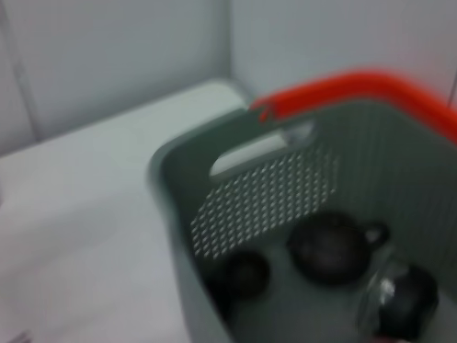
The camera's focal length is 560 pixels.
Input: What's the actual width across the black teapot seen at column 330, row 246? No need to be exact.
Output: Approximately 8 cm.
Input: Let me know the depth of the black teapot seen at column 330, row 246. No need to be exact.
Output: Approximately 54 cm.
